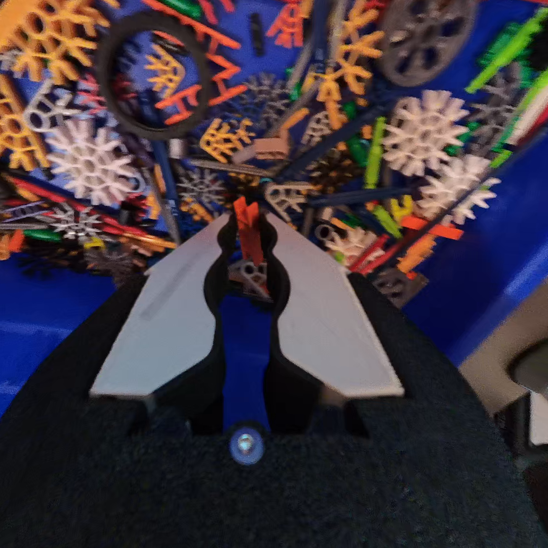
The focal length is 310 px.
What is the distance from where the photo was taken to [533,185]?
15.3 cm

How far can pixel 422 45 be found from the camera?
12.2cm

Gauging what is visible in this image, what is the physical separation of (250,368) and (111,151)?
12.0cm

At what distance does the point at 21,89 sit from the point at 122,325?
115 mm

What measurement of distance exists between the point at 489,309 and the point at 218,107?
6.49 inches

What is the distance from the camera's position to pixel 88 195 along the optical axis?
0.455 ft

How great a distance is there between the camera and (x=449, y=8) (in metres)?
0.114

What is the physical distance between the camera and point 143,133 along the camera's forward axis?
0.385ft

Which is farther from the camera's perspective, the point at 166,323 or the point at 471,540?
the point at 166,323

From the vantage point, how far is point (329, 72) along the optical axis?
123 mm

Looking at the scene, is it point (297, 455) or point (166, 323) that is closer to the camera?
point (297, 455)

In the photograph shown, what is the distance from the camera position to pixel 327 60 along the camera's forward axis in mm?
118

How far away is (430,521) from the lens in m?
0.048

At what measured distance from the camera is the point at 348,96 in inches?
5.24

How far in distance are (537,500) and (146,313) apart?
318 mm

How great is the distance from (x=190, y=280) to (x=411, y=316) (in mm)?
164

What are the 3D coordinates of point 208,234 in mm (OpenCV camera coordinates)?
(-25, -15, 112)

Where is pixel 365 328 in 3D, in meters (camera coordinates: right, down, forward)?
(0.022, 0.013, 0.081)

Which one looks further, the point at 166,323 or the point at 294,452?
the point at 166,323

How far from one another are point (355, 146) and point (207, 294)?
100 mm

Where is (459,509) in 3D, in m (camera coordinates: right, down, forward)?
(0.026, 0.033, 0.049)
